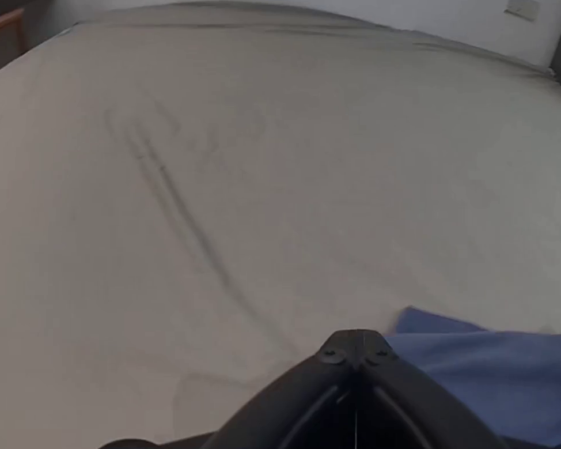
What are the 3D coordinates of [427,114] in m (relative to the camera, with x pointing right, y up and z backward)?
(0.251, 0.191, -0.506)

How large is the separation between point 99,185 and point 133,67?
1.246 feet

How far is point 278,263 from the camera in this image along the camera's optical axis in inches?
10.92

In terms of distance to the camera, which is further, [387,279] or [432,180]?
[432,180]

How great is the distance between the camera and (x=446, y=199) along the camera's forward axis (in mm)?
348

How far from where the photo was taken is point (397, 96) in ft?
1.81

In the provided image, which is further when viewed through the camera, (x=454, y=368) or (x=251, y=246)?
(x=251, y=246)

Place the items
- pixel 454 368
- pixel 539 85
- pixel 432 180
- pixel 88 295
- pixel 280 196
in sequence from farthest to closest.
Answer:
1. pixel 539 85
2. pixel 432 180
3. pixel 280 196
4. pixel 88 295
5. pixel 454 368

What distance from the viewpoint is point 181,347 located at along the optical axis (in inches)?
8.70

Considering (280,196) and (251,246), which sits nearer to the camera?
(251,246)

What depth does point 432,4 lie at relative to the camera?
3.235ft

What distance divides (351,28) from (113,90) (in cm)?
79.7

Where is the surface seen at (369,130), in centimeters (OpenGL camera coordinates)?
(12.7, 13.7, -44.8)

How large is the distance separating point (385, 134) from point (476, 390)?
364mm

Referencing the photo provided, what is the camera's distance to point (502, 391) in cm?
17.8

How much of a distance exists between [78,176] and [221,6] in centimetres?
100.6

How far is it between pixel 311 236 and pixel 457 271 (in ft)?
0.47

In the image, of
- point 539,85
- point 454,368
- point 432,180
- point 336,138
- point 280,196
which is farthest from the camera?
point 539,85

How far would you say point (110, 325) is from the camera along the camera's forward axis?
22.7 cm

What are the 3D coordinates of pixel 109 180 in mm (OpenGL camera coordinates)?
(-194, 43, -339)

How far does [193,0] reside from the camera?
104.8cm

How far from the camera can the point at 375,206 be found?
33.3 cm

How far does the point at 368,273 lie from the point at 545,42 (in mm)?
1596
